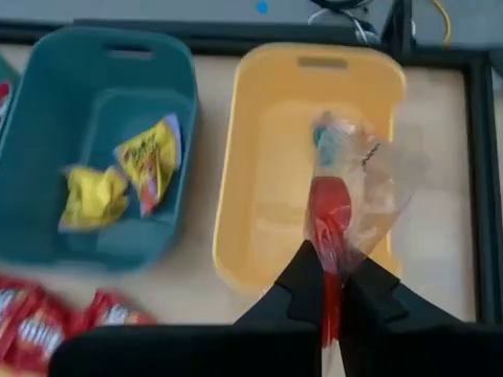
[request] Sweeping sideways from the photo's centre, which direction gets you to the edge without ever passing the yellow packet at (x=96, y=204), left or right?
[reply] right
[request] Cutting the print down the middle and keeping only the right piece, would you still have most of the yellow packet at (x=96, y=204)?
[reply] no
